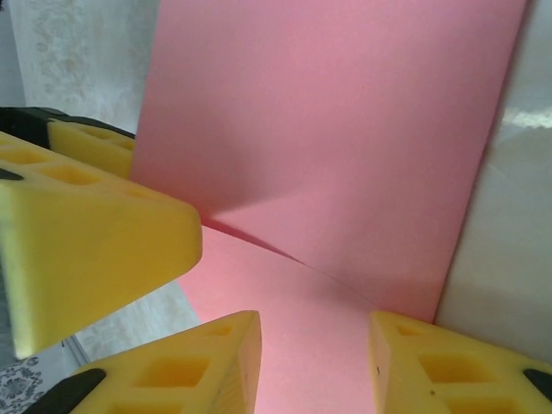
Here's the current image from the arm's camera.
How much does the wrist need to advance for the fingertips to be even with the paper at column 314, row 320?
Roughly 0.011 m.
